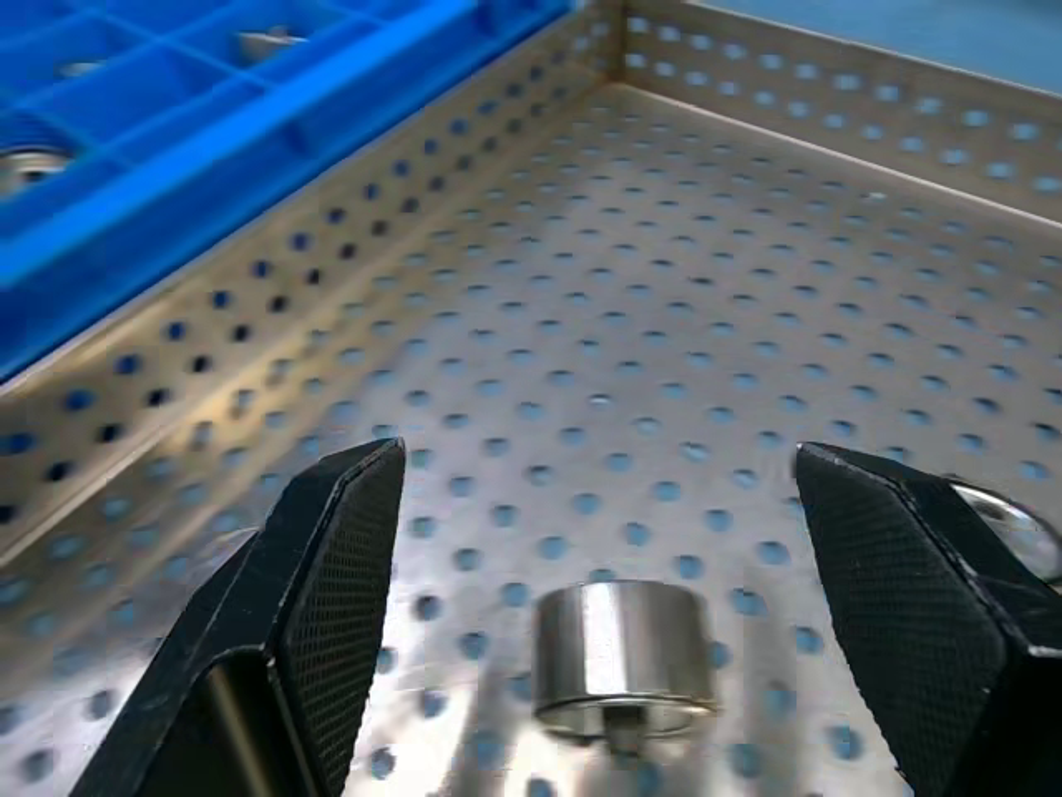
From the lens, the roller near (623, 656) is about 124 millimeters away.
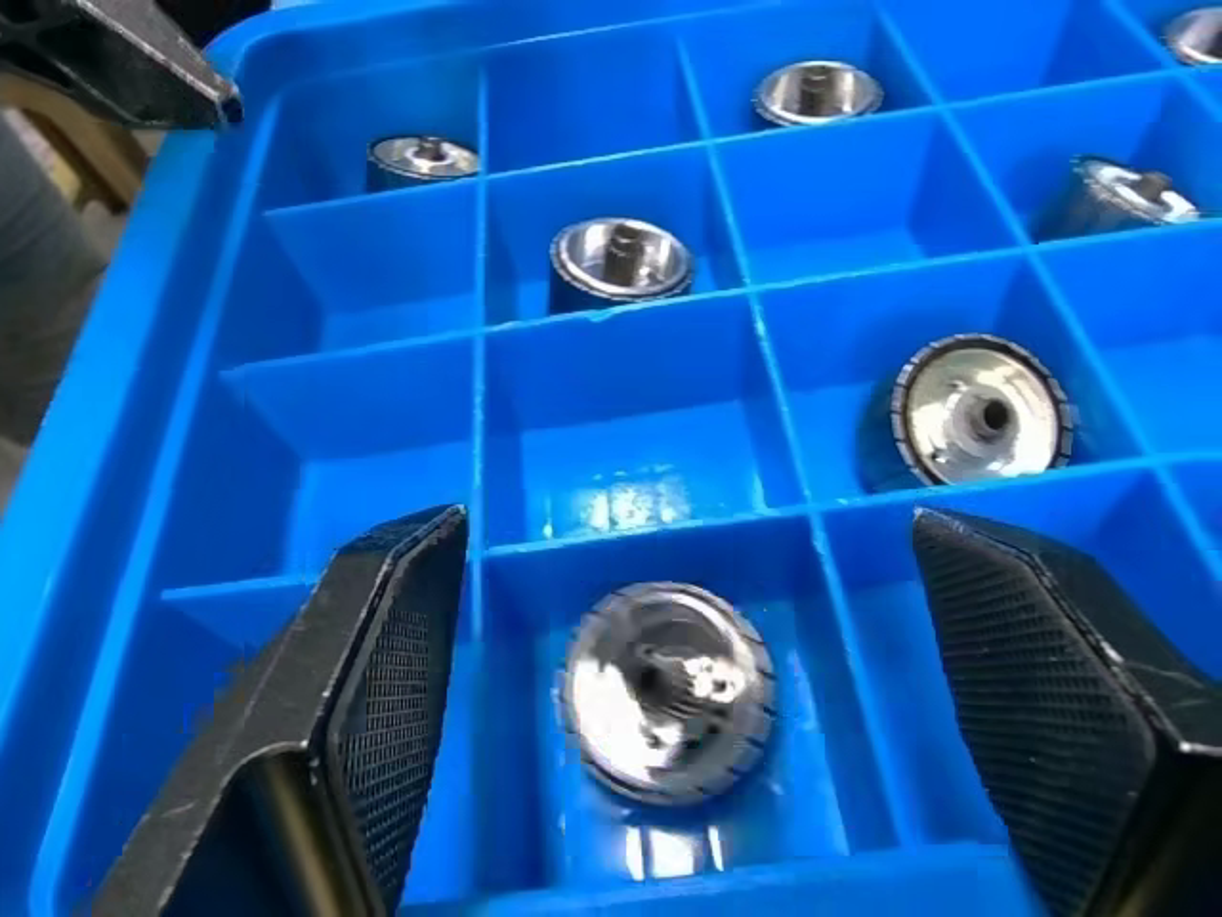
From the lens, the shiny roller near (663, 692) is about 119 millimeters away.
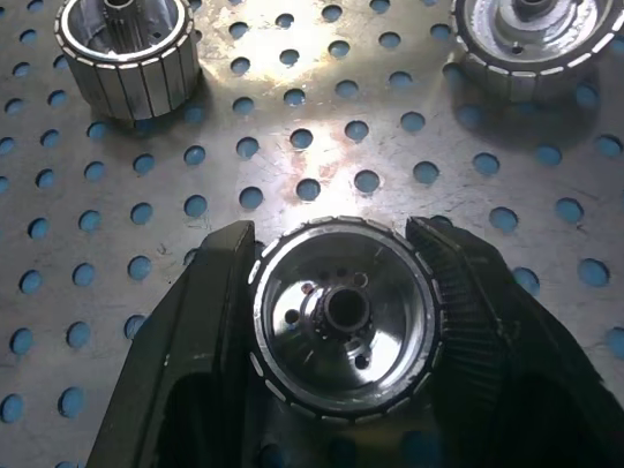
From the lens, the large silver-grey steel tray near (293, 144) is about 130 millimeters away.
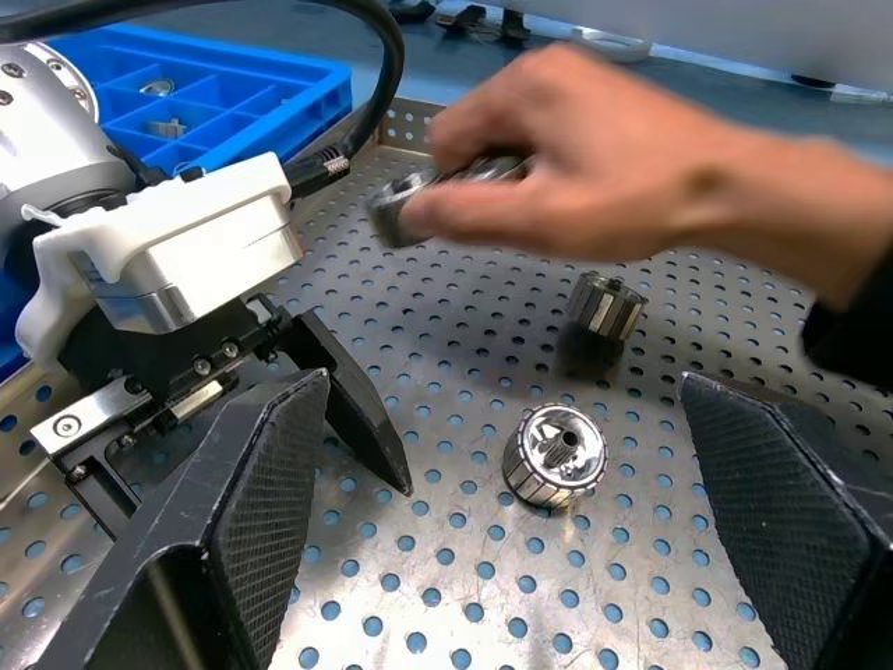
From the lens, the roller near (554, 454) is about 203 millimeters away.
